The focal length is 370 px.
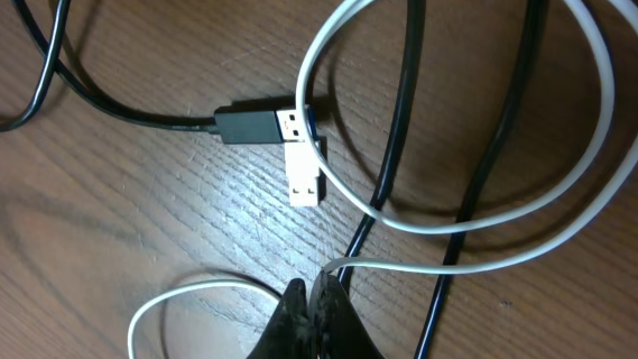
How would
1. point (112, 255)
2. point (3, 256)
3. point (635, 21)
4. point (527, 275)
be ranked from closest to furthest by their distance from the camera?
1. point (635, 21)
2. point (527, 275)
3. point (112, 255)
4. point (3, 256)

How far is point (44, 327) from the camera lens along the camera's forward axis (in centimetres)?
20.5

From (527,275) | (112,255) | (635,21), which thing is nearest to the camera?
(635,21)

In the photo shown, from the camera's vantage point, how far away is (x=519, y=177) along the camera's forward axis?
12.7 centimetres

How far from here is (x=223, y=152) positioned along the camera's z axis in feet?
0.498

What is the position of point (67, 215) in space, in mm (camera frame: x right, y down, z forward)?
(-130, 19, 181)

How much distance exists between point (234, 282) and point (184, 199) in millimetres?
44

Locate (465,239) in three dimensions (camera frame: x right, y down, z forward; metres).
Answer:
(0.054, 0.022, 0.136)

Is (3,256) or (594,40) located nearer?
(594,40)

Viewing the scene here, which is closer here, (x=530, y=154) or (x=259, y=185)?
(x=530, y=154)

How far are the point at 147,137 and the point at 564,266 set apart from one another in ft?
0.567

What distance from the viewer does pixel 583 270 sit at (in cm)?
12.9

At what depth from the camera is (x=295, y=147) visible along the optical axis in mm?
136

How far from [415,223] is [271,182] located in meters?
0.059

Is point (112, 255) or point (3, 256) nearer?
point (112, 255)

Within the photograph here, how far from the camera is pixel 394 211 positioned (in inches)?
5.52

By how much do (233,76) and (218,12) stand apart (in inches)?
0.96

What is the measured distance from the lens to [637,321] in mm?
129

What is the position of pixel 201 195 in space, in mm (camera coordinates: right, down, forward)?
(-52, 7, 159)

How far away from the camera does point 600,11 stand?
113 millimetres

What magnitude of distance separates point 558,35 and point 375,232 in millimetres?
89

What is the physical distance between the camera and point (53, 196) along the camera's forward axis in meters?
0.181

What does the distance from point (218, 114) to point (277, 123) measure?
0.024 meters
